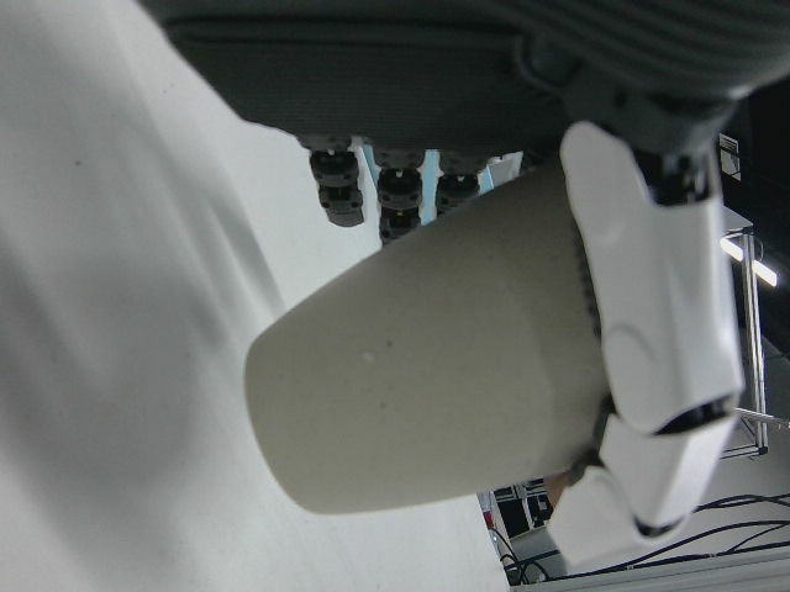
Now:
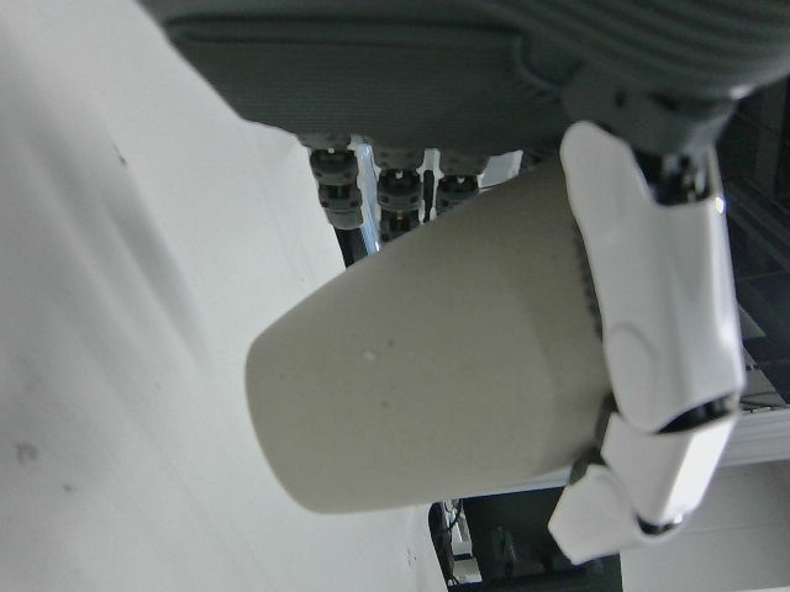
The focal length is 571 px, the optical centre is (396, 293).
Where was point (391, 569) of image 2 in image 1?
out of view
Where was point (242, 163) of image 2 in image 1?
hidden
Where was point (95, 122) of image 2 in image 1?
hidden
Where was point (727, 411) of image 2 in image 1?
on the gripper
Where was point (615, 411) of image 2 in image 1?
on the gripper
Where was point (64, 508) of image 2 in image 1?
out of view
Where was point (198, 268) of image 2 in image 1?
hidden
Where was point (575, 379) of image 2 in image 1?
moved
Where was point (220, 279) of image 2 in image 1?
hidden
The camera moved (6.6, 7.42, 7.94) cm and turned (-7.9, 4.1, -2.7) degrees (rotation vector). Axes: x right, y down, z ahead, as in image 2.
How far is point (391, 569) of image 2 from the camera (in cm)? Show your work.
In image 1: out of view, so can't triangulate
Depth by eye: about 61.7 cm
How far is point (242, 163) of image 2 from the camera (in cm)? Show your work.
In image 1: hidden, so can't triangulate
Depth by eye: about 40.3 cm
